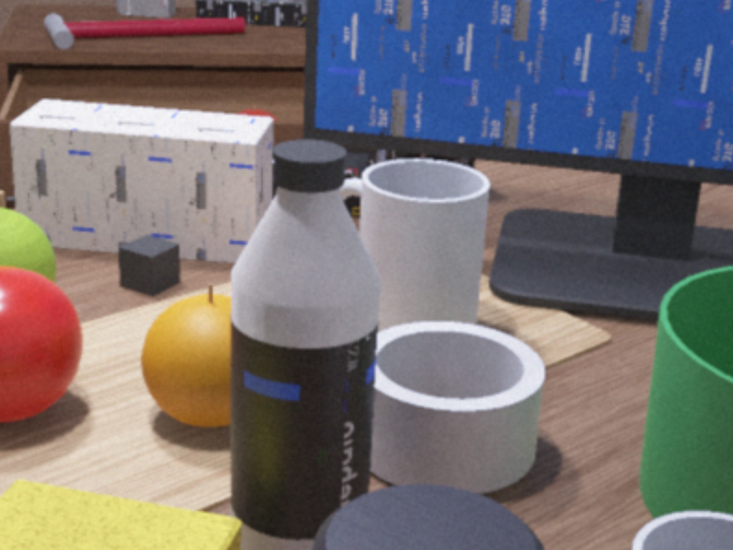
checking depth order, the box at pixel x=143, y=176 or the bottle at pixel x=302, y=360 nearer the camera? the bottle
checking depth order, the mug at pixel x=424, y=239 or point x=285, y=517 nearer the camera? point x=285, y=517
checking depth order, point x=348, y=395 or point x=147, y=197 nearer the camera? point x=348, y=395
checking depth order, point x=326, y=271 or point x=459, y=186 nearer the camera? point x=326, y=271
